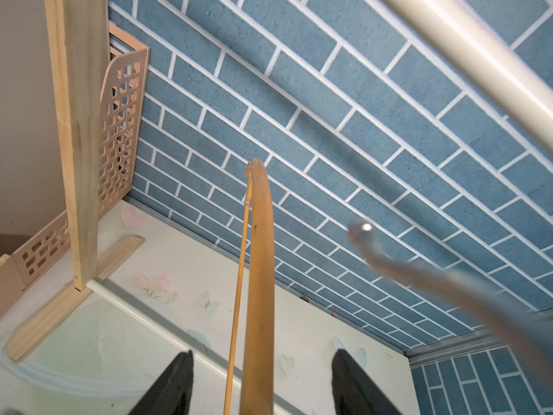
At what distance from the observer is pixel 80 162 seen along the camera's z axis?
198mm

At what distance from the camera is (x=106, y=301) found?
351 millimetres

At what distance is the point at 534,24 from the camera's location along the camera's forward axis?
0.860 feet

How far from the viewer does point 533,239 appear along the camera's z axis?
0.422 meters

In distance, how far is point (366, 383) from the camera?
0.230 feet

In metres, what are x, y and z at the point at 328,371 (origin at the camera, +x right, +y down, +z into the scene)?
(0.114, 0.340, 0.501)

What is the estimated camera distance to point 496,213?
15.99 inches

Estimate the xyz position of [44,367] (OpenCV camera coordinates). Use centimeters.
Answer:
(-30.3, 19.4, 26.9)

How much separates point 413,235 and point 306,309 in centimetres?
28.8

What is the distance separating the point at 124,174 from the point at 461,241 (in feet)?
2.115

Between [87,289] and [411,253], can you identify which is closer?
[87,289]

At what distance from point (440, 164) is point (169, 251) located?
0.491 meters

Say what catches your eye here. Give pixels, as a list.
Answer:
- thin crossbar (239, 287)
- metal hook (386, 266)

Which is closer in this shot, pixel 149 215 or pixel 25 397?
pixel 25 397

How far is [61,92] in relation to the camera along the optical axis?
157 mm

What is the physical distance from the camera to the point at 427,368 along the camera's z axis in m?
0.617

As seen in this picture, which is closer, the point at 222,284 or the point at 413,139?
the point at 413,139

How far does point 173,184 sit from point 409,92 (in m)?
0.401
